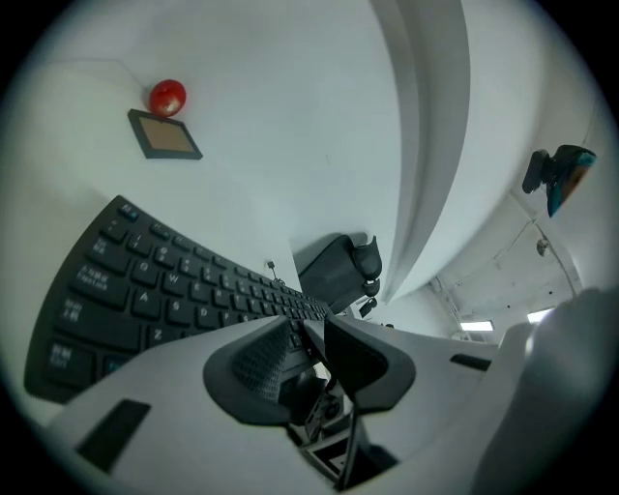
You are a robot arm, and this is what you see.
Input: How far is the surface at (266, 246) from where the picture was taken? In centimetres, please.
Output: 42.9cm
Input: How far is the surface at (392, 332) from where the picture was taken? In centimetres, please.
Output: 7.4cm
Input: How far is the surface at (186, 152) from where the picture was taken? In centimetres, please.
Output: 22.7cm
